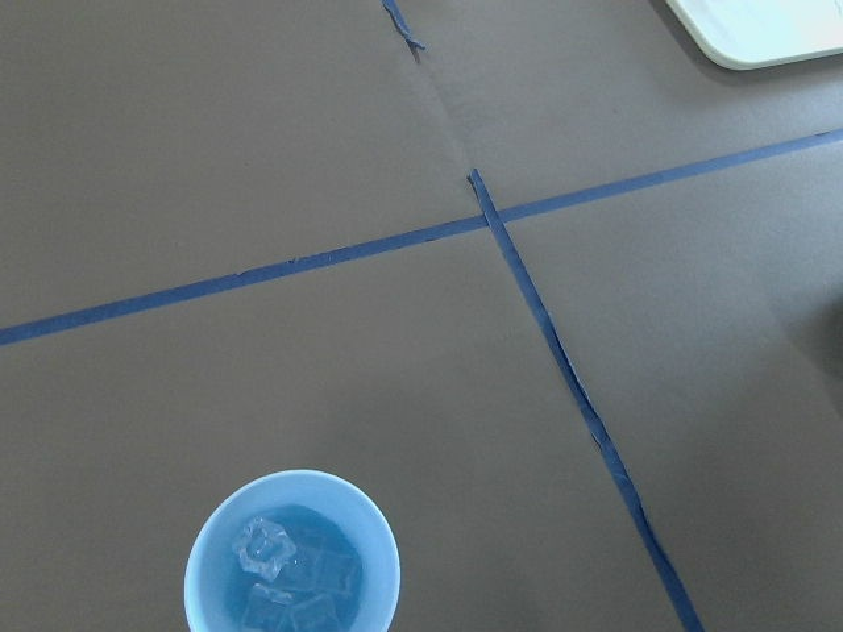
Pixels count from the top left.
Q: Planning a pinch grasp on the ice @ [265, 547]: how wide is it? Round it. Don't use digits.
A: One inch
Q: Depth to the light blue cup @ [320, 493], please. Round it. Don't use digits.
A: Ten inches
